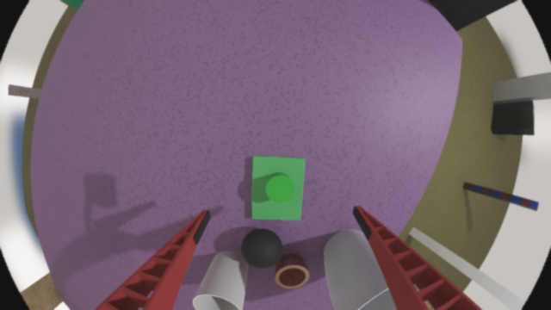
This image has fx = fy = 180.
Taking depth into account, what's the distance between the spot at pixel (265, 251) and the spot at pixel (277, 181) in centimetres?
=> 7 cm
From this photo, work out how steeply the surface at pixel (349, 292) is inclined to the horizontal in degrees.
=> 89°
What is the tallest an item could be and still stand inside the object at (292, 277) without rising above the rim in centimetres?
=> 2 cm
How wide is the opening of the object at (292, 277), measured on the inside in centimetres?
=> 3 cm
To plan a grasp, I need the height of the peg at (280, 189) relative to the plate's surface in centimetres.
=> 2 cm
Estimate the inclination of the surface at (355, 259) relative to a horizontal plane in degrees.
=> 86°
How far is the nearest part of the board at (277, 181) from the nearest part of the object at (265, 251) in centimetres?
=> 1 cm
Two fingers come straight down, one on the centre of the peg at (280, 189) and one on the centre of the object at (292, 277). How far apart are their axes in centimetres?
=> 11 cm
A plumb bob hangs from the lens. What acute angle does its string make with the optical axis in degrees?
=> 5°
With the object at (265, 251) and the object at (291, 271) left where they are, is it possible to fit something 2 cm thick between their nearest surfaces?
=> no
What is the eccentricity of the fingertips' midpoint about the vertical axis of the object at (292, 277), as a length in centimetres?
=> 11 cm
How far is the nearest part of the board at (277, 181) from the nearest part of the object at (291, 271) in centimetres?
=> 5 cm
